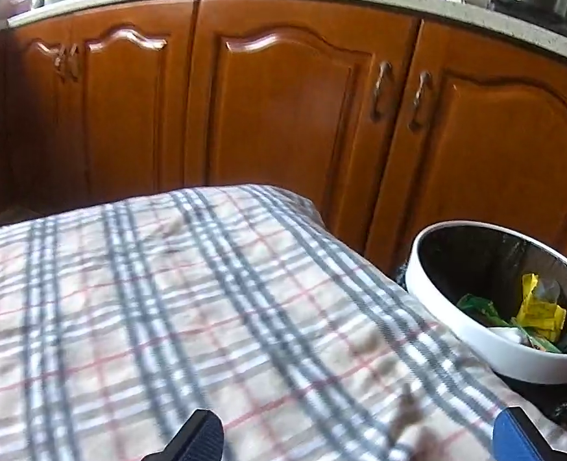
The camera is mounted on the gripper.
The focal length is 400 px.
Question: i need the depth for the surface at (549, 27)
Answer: Looks like 0.648 m.

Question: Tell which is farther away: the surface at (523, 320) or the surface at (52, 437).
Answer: The surface at (523, 320) is the more distant one.

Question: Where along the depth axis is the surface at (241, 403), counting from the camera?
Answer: 0.206 m.

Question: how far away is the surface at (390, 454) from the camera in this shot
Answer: It's about 0.171 m away.

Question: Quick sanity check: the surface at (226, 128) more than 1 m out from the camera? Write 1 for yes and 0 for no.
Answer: 0

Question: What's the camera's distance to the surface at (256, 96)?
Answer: Looks like 0.787 m.

